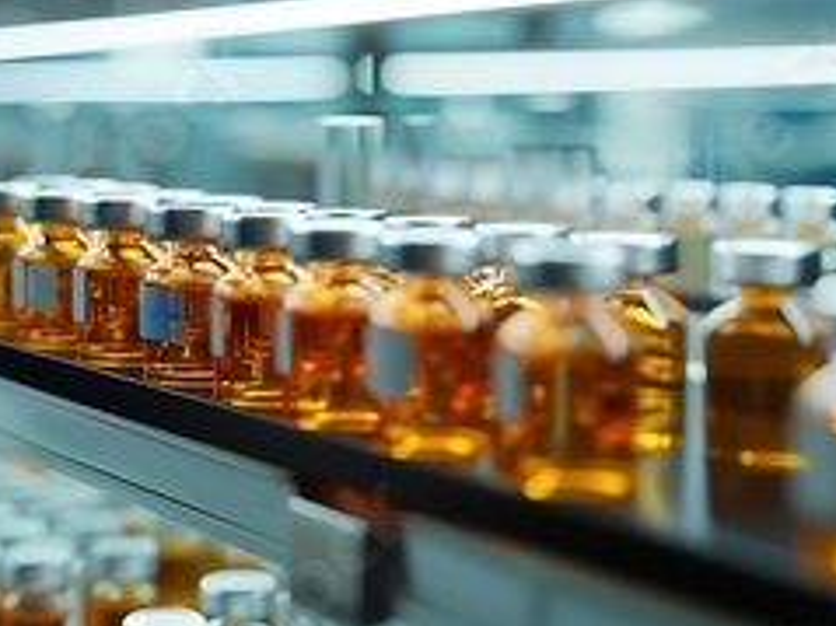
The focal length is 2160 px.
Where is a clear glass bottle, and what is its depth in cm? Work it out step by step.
Location: (757, 368)
Edge pixels: (739, 515), (774, 239)
Size in pixels = √((774 - 739)² + (515 - 239)²) = 278 px
True size ≈ 5.7 cm
Distance from the camera = focal length × true size / size in pixels = 2160 × 5.7 / 278 = 44.3 cm
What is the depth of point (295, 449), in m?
0.454
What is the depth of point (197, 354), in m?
0.537
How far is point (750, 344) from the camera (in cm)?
44.2
